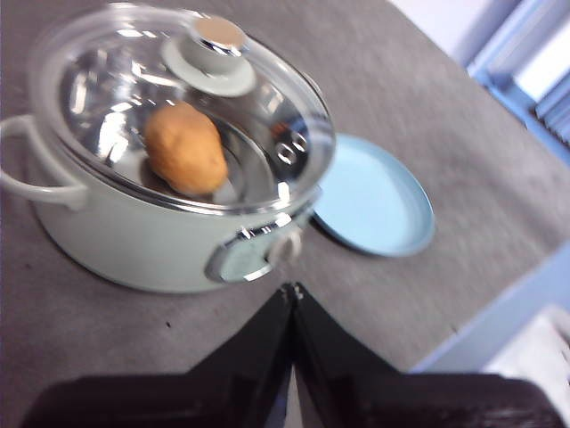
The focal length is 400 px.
Input: Which way to the brown potato from the tool tip, left or right?
Output: Should be left.
Input: Across and up/down, how far is the lid at (x=126, y=60) from where the TCP is pointing in m?
Output: Correction is 0.148 m to the left and 0.074 m up.
Input: By how much should the gripper move forward to bring its tips level with the lid at (x=126, y=60) in m?
Output: 0.274 m in the pointing direction.
Input: Does aligning the hand with the plate at (x=372, y=205) involve moving right?
Output: Yes.
Input: How much approach distance remains between the fingertips and the plate at (x=372, y=205) in m?
Output: 0.396 m from the fingertips.
Input: Along the gripper's own up/down axis, how far is the brown potato from the gripper's pointing line in m?
Output: About 0.010 m up.
